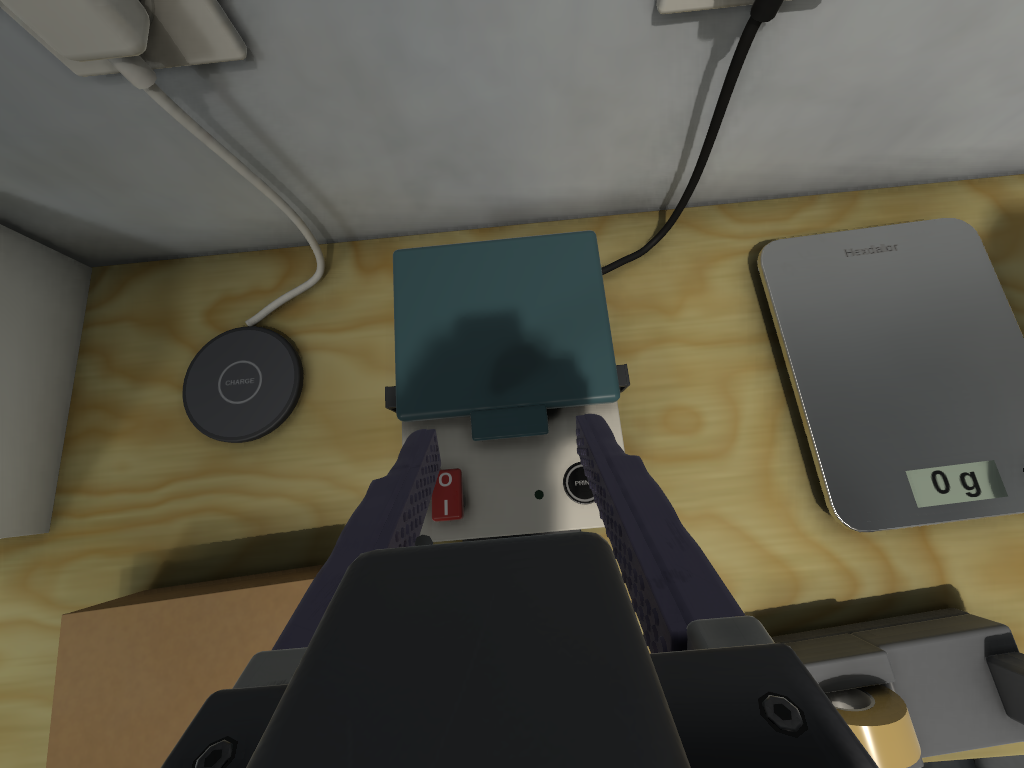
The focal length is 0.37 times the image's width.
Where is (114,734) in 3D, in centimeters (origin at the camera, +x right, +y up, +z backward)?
(-22.2, -19.6, -22.5)

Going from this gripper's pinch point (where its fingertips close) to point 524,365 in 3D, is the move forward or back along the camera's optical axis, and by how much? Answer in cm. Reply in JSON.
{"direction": "forward", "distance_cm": 4.8}

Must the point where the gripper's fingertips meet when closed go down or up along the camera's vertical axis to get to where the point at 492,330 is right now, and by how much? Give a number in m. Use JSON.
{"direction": "up", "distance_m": 0.053}

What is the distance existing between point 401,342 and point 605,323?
11.2cm

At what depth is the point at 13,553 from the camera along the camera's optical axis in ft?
0.99

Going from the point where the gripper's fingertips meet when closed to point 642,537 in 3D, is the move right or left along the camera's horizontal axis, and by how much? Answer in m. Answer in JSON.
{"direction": "right", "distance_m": 0.032}

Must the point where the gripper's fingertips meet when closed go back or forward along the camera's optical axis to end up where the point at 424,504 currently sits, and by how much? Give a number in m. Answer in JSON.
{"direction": "back", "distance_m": 0.032}

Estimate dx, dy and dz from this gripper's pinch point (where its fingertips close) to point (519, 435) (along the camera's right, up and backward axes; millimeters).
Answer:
(6, -3, -40)

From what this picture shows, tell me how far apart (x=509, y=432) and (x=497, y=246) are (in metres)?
0.11

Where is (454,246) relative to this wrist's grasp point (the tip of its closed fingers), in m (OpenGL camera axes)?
(-0.031, 0.103, -0.066)

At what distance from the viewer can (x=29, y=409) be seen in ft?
0.98

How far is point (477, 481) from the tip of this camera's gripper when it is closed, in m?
0.06

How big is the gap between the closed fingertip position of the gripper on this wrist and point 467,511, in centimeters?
6.5

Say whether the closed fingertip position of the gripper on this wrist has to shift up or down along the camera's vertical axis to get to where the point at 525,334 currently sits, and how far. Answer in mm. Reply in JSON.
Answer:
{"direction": "up", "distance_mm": 50}

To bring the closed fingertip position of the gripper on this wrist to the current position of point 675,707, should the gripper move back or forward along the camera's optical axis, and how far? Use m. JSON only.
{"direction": "back", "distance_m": 0.118}

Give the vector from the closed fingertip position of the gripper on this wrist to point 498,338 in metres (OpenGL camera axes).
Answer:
(-0.005, 0.048, -0.052)

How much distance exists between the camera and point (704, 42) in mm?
212

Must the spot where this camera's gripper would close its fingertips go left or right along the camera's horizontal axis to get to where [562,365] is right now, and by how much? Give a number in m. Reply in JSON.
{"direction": "right", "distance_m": 0.029}

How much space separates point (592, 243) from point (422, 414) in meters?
0.14

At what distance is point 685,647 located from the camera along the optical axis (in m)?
0.07
